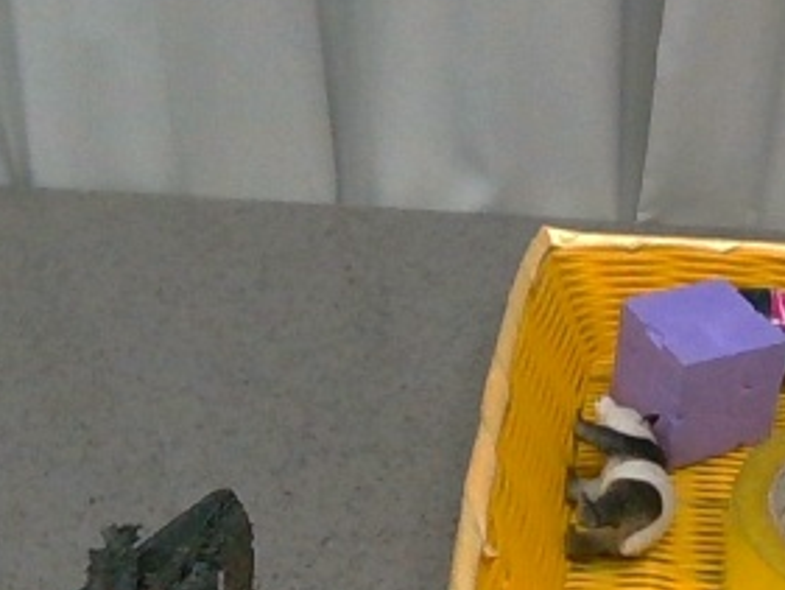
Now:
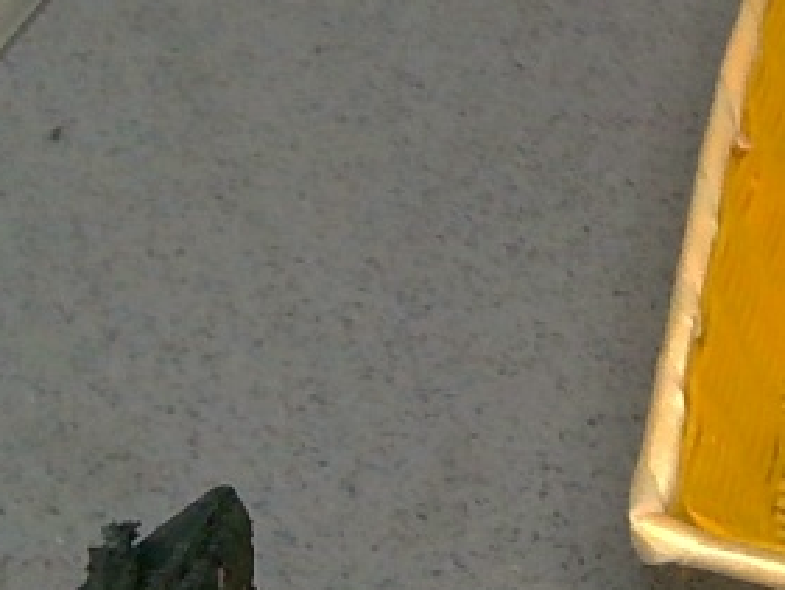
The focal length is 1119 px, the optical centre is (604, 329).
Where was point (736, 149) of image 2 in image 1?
[484, 557]
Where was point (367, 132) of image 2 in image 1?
hidden
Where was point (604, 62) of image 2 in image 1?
[368, 482]
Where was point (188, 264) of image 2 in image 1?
out of view
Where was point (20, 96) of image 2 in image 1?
out of view
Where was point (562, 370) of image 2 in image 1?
out of view
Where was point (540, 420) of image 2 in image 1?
out of view
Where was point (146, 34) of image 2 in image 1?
out of view
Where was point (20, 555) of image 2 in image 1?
out of view
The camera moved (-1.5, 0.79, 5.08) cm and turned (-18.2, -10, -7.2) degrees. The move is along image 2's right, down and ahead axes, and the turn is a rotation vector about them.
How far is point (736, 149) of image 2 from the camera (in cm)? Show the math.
In image 1: (484, 557)
Lens distortion: small
With the camera's turn undone = (484, 557) rotated by (18.2, 10, 7.2) degrees = (676, 193)
Parallax in x = 676 - 736 = -60 px
Pixels from centre = 676 - 604 = 72 px
Depth = (focal length * move right - pixels from centre * move ahead) / parallax = (1119 * (-1.5) - 72 * 5.08) / (-60) = (-1678.5 - 365.76) / (-60) = -2044.26 / (-60) = 34.1 cm
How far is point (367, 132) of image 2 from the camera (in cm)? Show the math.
In image 1: hidden, so can't triangulate
Depth ~ 43.9 cm
